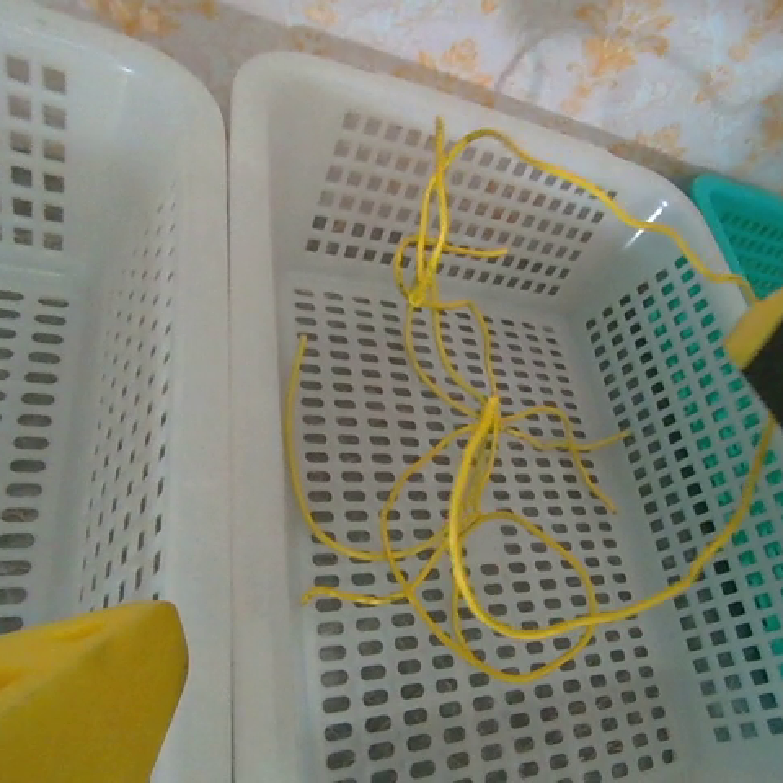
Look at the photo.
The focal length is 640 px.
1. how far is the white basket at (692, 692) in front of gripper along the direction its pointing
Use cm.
15.4 centimeters.
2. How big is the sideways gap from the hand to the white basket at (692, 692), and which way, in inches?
Right by 3.9 inches.
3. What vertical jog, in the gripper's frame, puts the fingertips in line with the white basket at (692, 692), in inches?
Down by 7.9 inches.
